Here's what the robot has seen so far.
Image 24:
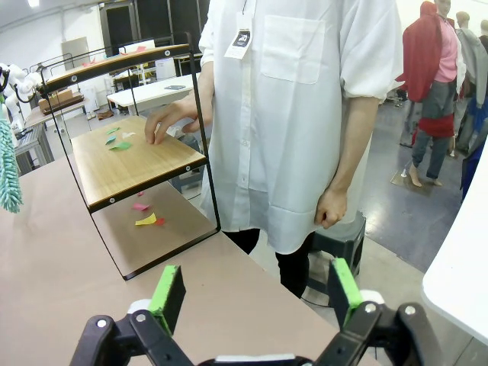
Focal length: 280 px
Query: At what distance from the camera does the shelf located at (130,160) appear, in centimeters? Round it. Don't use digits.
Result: forty-six centimetres
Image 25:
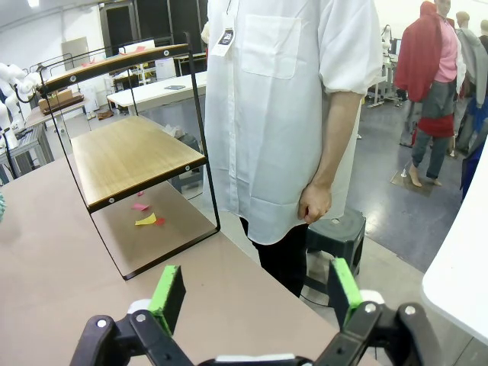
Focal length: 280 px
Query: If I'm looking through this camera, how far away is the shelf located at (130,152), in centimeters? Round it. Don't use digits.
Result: forty-nine centimetres
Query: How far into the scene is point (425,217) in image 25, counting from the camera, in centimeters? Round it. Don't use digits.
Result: one hundred sixty-two centimetres
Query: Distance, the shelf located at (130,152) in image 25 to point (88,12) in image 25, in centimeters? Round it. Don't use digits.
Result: six hundred forty-seven centimetres
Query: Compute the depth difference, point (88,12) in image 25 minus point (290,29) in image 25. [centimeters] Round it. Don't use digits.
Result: four hundred nine centimetres
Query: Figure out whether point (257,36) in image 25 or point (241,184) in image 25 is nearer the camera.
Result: point (257,36) in image 25
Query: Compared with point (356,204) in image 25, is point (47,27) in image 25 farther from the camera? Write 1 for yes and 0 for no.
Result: 1
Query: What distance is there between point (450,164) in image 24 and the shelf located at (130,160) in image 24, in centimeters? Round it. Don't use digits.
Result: two hundred eighty-three centimetres
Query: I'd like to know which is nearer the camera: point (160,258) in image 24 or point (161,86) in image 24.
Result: point (160,258) in image 24
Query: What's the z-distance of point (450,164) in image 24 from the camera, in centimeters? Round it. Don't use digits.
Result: two hundred eighteen centimetres
